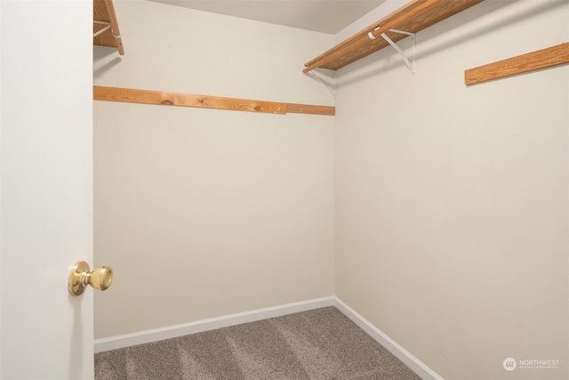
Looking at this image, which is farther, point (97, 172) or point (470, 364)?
point (97, 172)

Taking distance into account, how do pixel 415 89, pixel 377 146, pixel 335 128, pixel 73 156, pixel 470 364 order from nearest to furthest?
pixel 73 156 < pixel 470 364 < pixel 415 89 < pixel 377 146 < pixel 335 128

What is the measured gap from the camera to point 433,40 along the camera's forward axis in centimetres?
184

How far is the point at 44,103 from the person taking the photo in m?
0.53

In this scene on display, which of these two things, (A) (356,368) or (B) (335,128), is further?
(B) (335,128)

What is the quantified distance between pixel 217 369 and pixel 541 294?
193 centimetres

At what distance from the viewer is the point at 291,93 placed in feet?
8.95

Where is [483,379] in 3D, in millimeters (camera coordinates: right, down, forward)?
(1081, 1030, 1585)

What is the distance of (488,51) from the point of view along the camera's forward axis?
1542mm

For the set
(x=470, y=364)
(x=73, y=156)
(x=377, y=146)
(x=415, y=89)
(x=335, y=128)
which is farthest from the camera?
(x=335, y=128)

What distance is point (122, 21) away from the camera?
2.19m

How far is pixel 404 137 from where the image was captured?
6.82 feet

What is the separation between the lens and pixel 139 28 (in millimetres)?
2230

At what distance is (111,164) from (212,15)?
1.47 meters

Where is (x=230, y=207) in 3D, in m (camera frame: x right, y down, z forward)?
(-0.47, 0.16, 2.56)

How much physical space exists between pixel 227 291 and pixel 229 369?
2.20ft

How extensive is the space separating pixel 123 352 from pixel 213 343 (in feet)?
2.18

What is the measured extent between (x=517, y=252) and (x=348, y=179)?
4.76ft

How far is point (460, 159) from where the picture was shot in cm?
170

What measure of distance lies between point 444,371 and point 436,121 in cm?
156

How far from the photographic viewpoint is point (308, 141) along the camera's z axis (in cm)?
279

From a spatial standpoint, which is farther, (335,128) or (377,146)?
(335,128)

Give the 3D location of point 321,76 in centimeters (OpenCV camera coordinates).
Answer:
(36, -111, 283)
